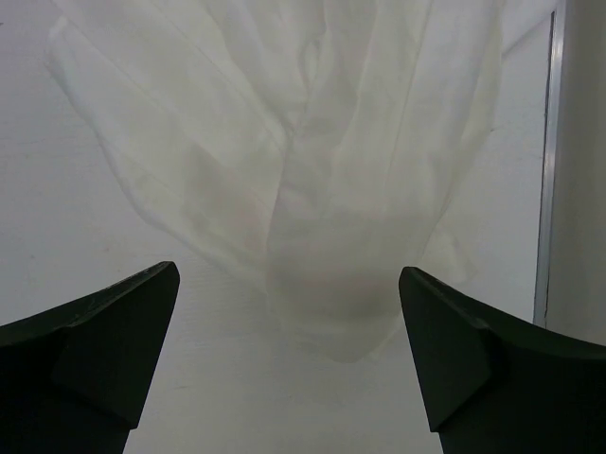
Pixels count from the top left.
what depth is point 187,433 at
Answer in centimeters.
36.7
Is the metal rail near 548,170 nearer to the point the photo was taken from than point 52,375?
no
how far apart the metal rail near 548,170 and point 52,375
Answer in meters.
0.388
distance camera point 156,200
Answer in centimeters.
32.0
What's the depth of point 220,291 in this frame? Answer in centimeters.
34.0
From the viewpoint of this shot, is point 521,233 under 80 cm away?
yes
